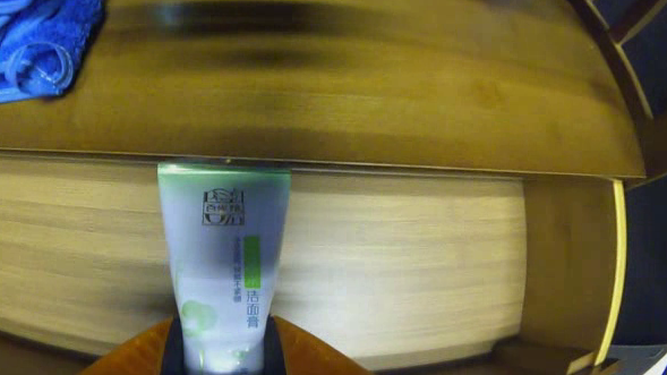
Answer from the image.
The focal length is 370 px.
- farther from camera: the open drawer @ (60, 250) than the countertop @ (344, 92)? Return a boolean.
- true
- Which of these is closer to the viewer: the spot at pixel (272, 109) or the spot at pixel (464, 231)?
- the spot at pixel (272, 109)
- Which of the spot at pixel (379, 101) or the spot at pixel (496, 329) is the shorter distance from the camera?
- the spot at pixel (379, 101)
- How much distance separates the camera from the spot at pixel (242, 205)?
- 101 mm
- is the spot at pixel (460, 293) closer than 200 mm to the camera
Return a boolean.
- false
